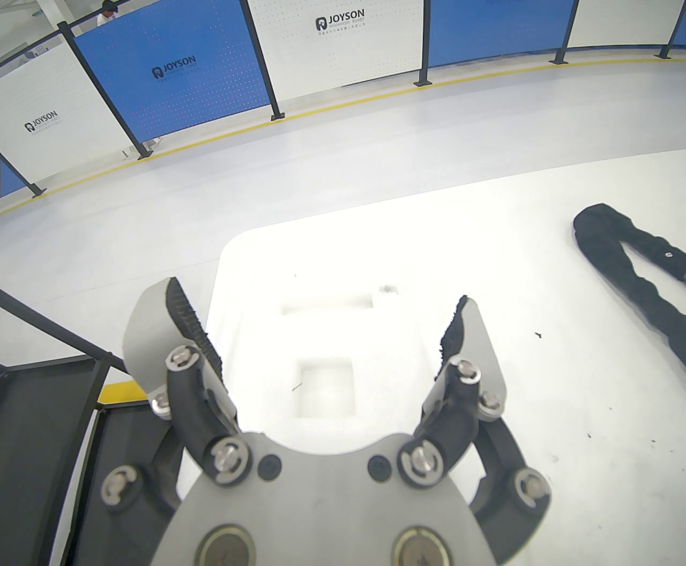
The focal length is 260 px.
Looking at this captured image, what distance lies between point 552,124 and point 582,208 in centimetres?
196.0

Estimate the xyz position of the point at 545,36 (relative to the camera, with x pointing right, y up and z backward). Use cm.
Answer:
(202.0, 233.0, -207.5)

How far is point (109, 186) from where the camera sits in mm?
2208

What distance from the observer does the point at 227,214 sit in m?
1.575

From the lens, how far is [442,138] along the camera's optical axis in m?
1.671

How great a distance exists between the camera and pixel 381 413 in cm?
18.2

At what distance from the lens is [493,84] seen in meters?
2.061

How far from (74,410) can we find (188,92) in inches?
105.47

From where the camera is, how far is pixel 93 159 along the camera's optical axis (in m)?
2.446

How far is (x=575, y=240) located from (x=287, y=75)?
2654 mm

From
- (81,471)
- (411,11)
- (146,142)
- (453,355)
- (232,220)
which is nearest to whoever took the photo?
(453,355)

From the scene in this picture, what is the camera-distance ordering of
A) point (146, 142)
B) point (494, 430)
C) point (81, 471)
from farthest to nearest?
1. point (146, 142)
2. point (81, 471)
3. point (494, 430)

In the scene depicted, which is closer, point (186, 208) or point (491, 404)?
point (491, 404)

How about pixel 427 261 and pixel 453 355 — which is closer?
pixel 453 355

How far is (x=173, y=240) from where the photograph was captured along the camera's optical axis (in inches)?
59.18

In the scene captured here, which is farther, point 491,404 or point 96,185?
point 96,185

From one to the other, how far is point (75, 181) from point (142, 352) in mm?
3607

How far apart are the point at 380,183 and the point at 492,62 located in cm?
213.6

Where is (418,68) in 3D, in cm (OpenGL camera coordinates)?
(82.1, 197.5, -221.0)

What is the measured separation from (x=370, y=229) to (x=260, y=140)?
7.308 feet

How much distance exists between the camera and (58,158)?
7.508 ft

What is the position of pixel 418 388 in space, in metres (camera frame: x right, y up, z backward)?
(0.066, -0.073, -0.184)

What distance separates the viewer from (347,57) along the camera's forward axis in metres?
2.092
